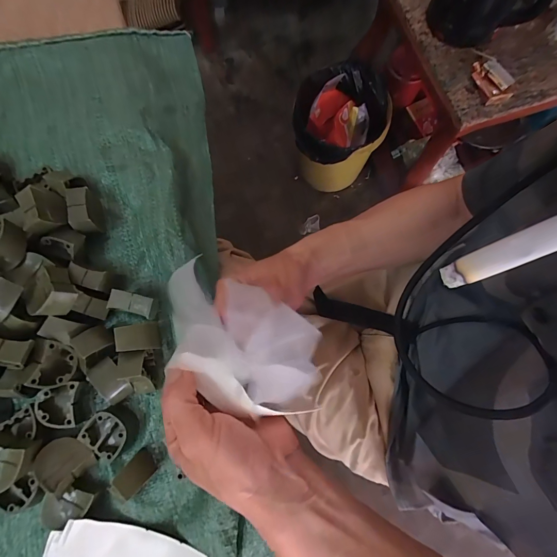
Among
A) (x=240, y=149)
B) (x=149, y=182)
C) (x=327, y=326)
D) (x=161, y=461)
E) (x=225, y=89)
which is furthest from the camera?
(x=225, y=89)

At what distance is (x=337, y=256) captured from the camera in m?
0.361

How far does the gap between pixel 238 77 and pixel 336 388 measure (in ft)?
4.446

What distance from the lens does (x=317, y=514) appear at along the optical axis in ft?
0.768

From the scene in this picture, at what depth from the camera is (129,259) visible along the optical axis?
38.5 cm

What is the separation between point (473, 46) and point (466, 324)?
27.95 inches

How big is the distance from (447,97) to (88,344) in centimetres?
80.9

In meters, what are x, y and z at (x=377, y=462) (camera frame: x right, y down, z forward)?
(0.128, 0.238, 0.424)

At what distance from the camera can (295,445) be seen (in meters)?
0.256

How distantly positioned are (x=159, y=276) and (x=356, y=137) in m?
0.809

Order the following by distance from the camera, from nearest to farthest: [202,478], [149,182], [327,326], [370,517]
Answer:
[202,478] < [370,517] < [149,182] < [327,326]

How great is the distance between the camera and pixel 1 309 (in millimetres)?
304

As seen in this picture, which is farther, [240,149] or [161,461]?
[240,149]

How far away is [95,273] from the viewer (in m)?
0.341

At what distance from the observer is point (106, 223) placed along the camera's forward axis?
39.3cm

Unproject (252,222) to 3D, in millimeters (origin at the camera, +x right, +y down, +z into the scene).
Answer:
(-93, -199, 1170)

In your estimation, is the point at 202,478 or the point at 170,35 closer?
the point at 202,478

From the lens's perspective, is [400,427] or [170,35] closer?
[400,427]

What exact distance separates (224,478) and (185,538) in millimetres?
163

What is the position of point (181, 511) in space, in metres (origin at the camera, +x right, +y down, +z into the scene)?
(-0.098, 0.235, 0.331)

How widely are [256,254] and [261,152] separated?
39.3cm

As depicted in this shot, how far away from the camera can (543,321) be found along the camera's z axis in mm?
228

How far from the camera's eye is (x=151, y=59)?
0.446 meters
